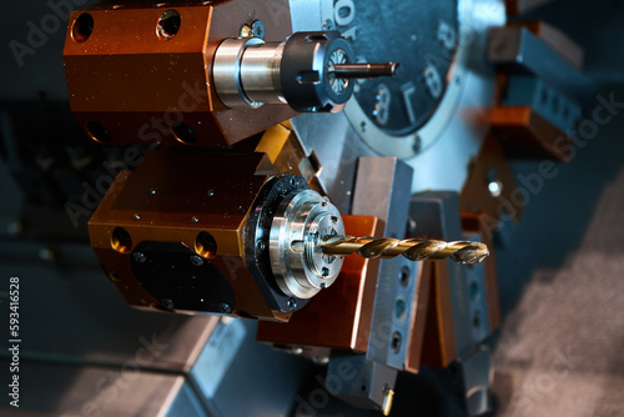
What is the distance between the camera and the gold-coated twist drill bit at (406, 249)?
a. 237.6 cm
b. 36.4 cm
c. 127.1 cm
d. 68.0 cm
d.
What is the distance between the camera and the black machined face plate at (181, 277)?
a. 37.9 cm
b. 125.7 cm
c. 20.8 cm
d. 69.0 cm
d.
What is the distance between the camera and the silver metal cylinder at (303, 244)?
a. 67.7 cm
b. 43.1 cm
a.
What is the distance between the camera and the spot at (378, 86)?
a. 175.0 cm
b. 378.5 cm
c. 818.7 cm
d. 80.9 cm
d.
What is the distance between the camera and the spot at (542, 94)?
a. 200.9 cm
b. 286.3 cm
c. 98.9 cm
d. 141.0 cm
c.
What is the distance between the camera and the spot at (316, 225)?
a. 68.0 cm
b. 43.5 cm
a.
